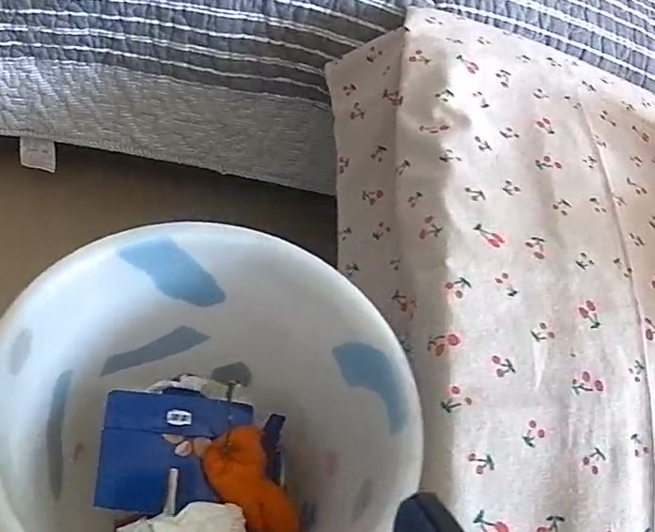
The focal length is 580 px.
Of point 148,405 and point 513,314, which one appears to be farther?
point 148,405

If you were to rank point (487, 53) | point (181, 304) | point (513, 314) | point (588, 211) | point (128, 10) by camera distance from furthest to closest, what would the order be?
point (128, 10), point (487, 53), point (588, 211), point (181, 304), point (513, 314)

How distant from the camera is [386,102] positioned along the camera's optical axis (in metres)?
0.421

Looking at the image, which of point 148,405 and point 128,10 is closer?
point 148,405

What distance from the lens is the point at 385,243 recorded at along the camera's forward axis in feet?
1.317

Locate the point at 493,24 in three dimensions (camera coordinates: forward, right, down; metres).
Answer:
(0.453, 0.152, -0.204)

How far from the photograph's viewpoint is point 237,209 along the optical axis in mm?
687

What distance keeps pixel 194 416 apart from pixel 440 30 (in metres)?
0.323

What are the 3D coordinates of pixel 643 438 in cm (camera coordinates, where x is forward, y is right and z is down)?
(24.5, 16.0, 7.4)

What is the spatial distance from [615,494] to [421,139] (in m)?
0.225

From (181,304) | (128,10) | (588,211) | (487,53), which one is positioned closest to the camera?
(181,304)

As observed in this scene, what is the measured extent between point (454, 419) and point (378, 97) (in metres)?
0.271

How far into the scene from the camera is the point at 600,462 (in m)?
0.232

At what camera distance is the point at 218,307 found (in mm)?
308

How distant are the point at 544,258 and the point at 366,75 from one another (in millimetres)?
224

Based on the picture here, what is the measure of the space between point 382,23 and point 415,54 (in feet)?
0.267

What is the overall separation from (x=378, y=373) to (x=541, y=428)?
0.262ft

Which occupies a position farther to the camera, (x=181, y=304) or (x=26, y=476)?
(x=181, y=304)

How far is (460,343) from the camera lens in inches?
10.11

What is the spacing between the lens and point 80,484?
1.071 ft

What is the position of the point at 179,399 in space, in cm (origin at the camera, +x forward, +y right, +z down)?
(31.8, -8.4, 7.7)

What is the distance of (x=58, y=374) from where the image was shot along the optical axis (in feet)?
0.869

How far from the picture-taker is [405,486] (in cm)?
21.9
